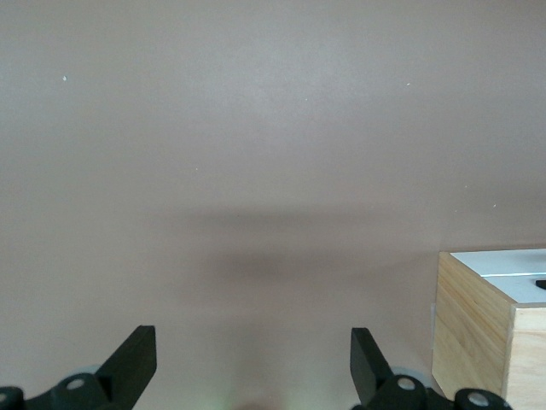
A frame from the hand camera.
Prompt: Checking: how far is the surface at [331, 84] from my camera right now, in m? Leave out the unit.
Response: 0.535

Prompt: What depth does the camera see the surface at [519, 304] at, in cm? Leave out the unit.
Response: 40.7

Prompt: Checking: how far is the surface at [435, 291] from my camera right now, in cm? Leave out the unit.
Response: 61.0

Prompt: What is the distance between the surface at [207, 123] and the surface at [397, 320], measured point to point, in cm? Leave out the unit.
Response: 50.0

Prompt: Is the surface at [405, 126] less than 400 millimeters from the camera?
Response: no

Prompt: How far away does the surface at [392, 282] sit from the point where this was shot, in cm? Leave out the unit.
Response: 60.7

